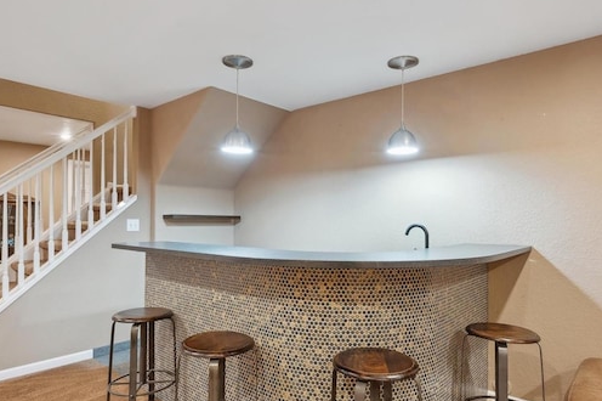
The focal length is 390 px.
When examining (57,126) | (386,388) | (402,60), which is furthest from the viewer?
(57,126)

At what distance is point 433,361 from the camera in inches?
78.5

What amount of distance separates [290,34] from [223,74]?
87cm

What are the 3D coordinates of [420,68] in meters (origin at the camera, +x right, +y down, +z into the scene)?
(0.91, -1.00, 2.97)

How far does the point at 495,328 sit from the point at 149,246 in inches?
85.4

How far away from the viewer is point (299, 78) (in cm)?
321

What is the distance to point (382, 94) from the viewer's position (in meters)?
3.44

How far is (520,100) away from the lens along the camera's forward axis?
269 centimetres

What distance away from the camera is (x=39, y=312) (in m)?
3.26

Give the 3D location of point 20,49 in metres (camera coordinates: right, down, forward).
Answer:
(-1.90, -1.02, 2.67)

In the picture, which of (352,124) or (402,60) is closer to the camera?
(402,60)

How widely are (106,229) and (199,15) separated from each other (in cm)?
236

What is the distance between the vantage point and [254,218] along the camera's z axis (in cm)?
446

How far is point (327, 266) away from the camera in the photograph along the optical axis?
1.65 m

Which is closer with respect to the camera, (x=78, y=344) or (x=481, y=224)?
(x=481, y=224)

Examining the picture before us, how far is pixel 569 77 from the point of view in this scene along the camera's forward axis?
2520 millimetres

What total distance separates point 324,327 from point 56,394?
7.39ft

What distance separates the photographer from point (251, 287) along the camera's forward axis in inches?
82.3

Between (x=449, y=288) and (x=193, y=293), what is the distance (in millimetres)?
1557

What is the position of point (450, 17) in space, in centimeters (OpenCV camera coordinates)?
(86, -104, 224)

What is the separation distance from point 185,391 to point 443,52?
9.43 feet

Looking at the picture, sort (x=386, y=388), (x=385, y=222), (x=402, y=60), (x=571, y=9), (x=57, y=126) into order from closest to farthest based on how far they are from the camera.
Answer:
(x=386, y=388)
(x=571, y=9)
(x=402, y=60)
(x=385, y=222)
(x=57, y=126)

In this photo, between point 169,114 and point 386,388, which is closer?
point 386,388
